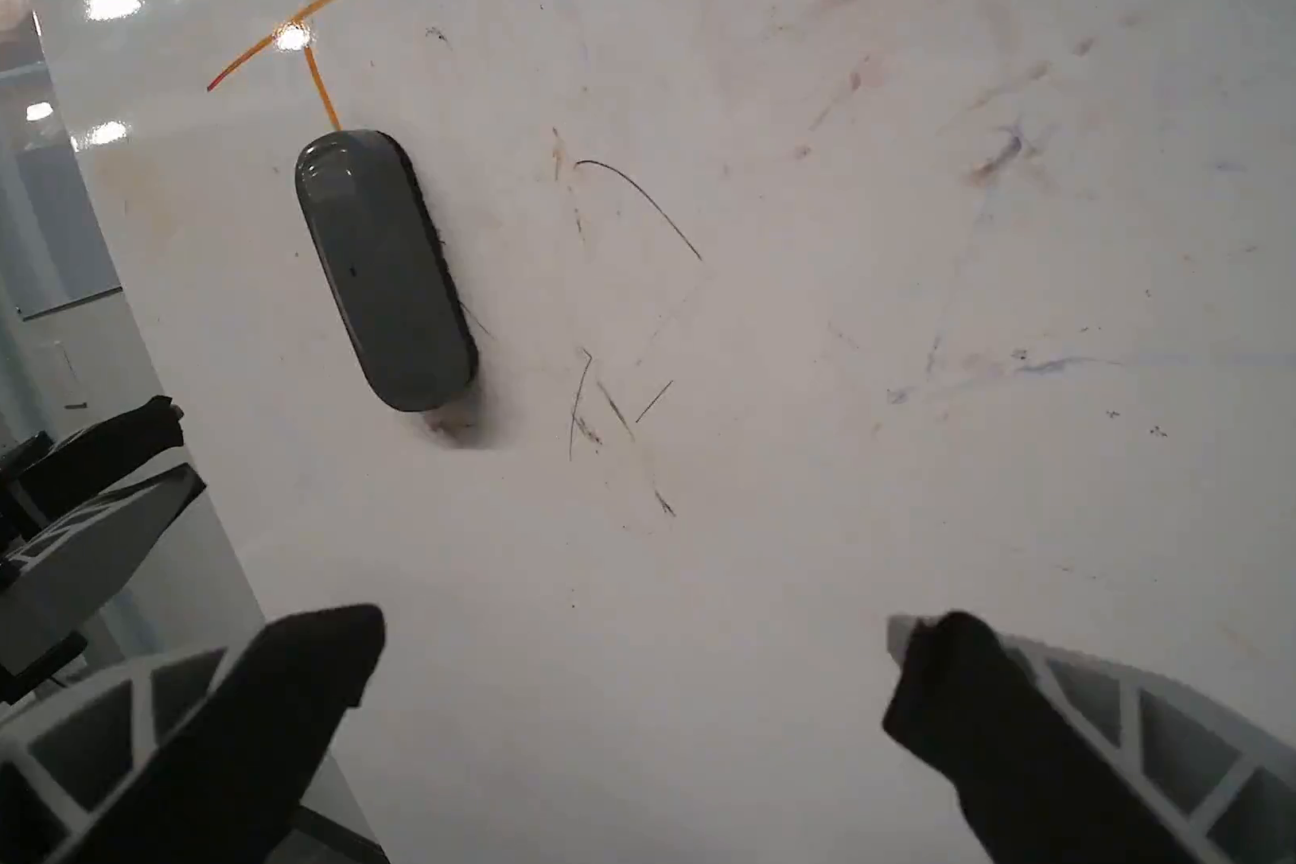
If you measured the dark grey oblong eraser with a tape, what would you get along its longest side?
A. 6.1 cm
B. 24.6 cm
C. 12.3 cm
C
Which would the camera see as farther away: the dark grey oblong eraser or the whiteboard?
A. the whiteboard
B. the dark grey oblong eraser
B
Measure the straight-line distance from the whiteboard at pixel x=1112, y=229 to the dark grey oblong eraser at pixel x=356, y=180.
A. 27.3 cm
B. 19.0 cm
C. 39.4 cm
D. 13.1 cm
A
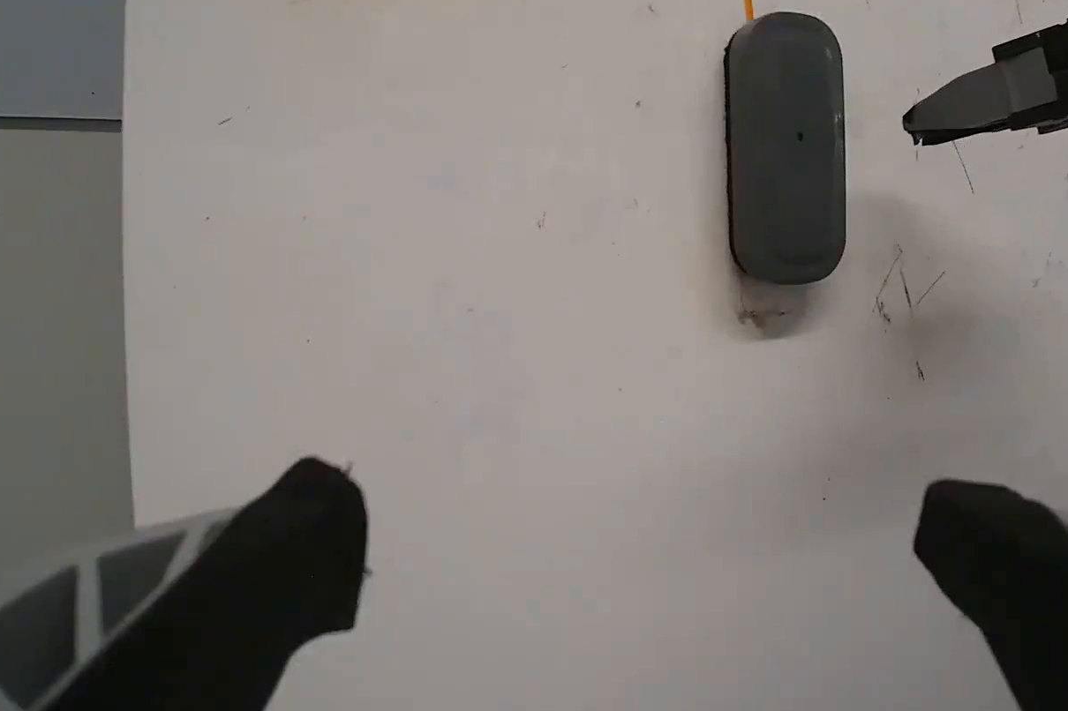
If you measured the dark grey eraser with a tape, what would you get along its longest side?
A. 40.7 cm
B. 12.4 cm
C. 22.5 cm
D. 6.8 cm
B
